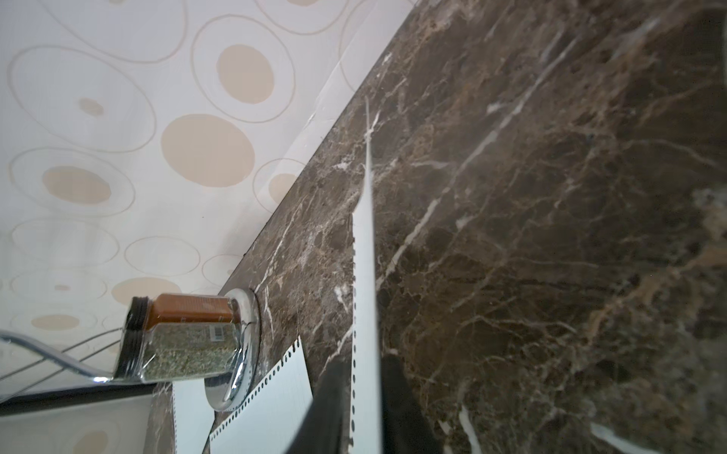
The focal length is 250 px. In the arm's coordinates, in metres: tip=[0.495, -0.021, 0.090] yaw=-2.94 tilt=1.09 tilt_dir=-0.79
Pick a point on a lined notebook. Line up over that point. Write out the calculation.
Lined notebook: pixel (261, 428)
Where the gripper would land: (460, 359)
Error right in the image ≈ -0.234 m
Error up in the image ≈ -0.078 m
Image right, in the arm's axes = (cos(yaw), sin(yaw)) = (cos(-2.94), sin(-2.94)) = (-0.980, -0.200)
Image up, in the arm's axes = (-sin(yaw), cos(yaw)) = (0.200, -0.980)
Move = error right * image right + error up * image up = -0.234 * (-0.980, -0.200) + (-0.078) * (0.200, -0.980) = (0.214, 0.123) m
New position = tip + move = (0.495, -0.021) + (0.214, 0.123) = (0.709, 0.102) m
Length of the move = sqrt(0.214^2 + 0.123^2) = 0.247 m
Lined up before moving (within 0.02 m)? 0.247 >= 0.02, so no
